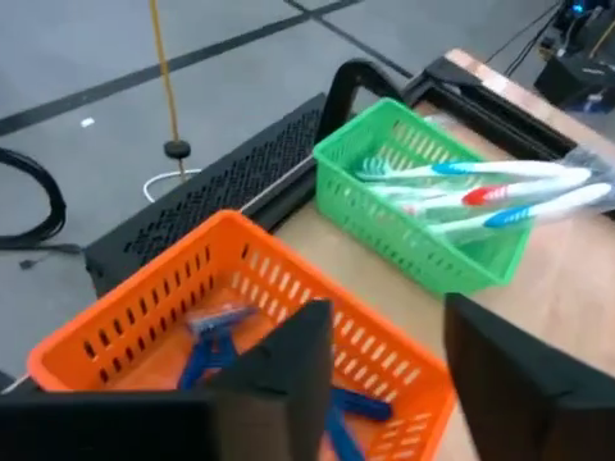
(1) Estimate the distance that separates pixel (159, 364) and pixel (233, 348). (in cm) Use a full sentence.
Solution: The segment joining pixel (159, 364) and pixel (233, 348) has a length of 3.6 cm.
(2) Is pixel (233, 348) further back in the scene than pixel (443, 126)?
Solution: No.
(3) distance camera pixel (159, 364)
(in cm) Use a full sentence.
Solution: Seen from the camera, pixel (159, 364) lies at a depth of 21.1 cm.
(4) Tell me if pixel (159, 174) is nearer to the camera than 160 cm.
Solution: Yes.
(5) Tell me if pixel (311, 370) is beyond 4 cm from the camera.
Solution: Yes.
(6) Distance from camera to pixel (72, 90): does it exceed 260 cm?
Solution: No.
